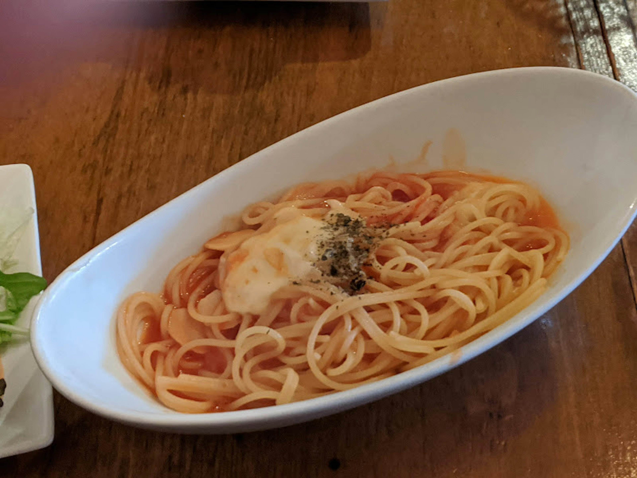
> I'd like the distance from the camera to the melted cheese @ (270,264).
Roughly 32.5 cm.
